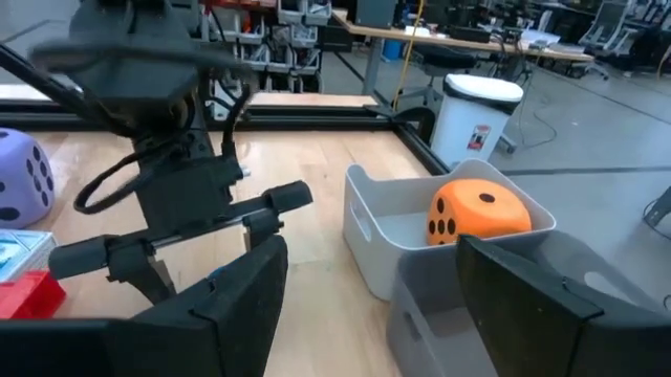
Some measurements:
Of the spot at [149, 253] and the spot at [355, 205], the one with the larger depth is the spot at [355, 205].
When the spot at [356, 75] and the spot at [401, 111] are compared by camera distance, the farther is the spot at [356, 75].
The depth of the spot at [585, 52] is 245.0 cm.
In this photo, of the spot at [125, 251] and the spot at [374, 20], the more distant one is the spot at [374, 20].
Going straight from the spot at [125, 251] to the spot at [401, 111] covers 53.4 cm.
